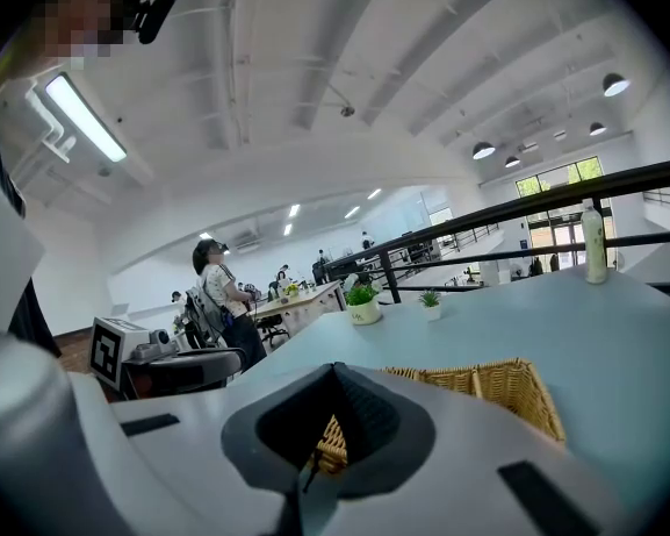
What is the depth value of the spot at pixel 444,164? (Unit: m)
The z-distance from the camera to the spot at pixel 444,164 is 4.115 meters.

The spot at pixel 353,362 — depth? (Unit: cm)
The camera sees the spot at pixel 353,362 at a depth of 40.5 centimeters.

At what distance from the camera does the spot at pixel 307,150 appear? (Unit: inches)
From the viewpoint of this photo, the spot at pixel 307,150 is 111.9 inches away.

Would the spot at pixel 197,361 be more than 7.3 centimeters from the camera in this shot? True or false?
true

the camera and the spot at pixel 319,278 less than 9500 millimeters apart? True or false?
true

